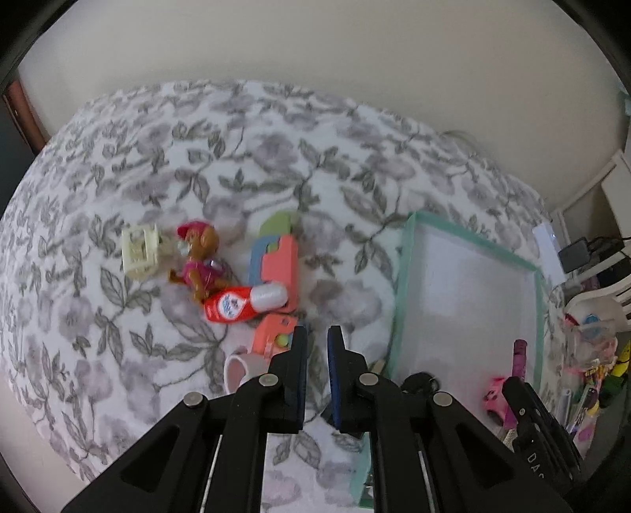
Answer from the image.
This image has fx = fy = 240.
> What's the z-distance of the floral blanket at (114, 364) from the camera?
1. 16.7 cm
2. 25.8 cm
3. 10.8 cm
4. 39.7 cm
1
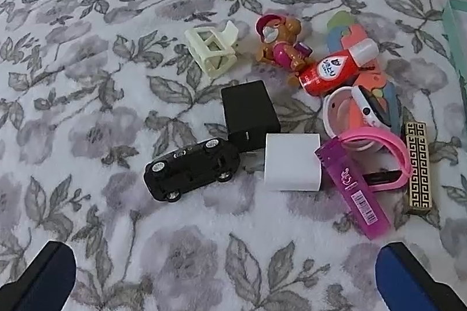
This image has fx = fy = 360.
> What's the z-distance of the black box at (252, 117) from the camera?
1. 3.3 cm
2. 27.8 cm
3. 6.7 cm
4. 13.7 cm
2
